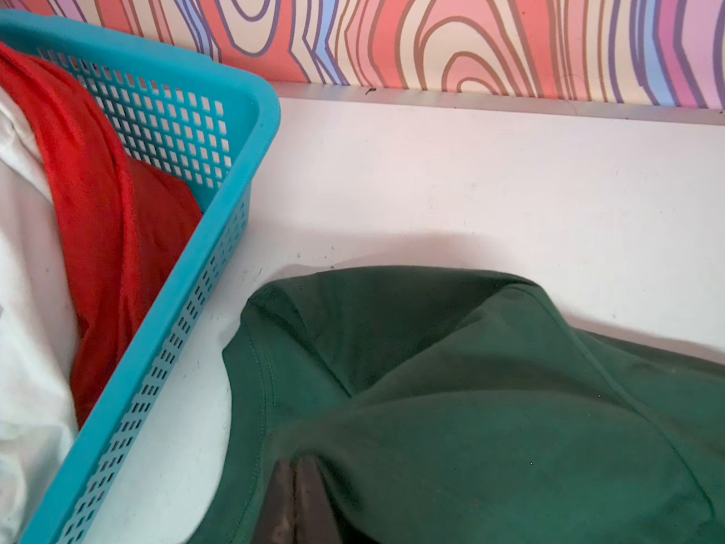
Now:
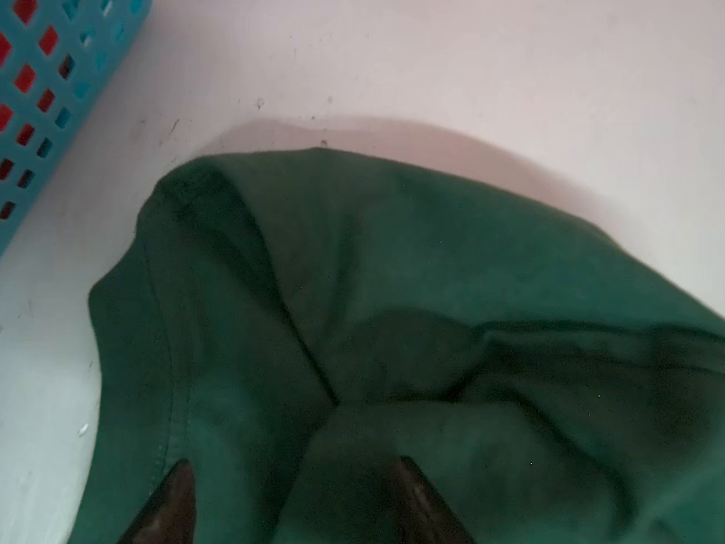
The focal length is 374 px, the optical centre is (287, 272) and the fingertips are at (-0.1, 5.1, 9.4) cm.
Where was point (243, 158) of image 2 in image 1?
[292, 279]
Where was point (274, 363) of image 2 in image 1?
[317, 372]
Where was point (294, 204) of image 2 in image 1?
[314, 297]
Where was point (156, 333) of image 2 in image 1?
[259, 364]
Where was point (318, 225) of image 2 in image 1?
[330, 303]
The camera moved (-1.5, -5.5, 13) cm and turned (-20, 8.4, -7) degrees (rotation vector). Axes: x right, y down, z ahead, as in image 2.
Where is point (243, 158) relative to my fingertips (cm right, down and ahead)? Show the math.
Match in image 1: (292, 279)
Lens distortion: small, but non-square pixels can throw off triangulation
Estimated depth ≈ 12.3 cm
Right of the camera ≈ -1.4 cm
Down from the camera ≈ -3.5 cm
Offset = (right, down, depth) - fingertips = (-1.4, -3.5, 12.3) - (-0.1, 5.1, 9.4) = (-1.3, -8.6, 2.9) cm
Is that point where the fingertips would close? no
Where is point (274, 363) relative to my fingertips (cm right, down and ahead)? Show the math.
Match in image 1: (317, 372)
Lens distortion: small
Corrected for the turn = (317, 372) rotated by (20, -8.4, 7) degrees = (257, 239)
Parallax in y = 239 - 363 = -124 px
Pixels from centre = 239 - 272 = -33 px
Depth = (focal length × move down - pixels from centre × move ahead) / parallax = (374 × (-5.5) - (-33) × 13) / (-124) = (-2057 - (-429)) / (-124) = -1628 / (-124) = 13.1 cm
Right of the camera ≈ -0.4 cm
Down from the camera ≈ 3.0 cm
Offset = (right, down, depth) - fingertips = (-0.4, 3.0, 13.1) - (-0.1, 5.1, 9.4) = (-0.3, -2.1, 3.7) cm
Is that point where the fingertips would close? no
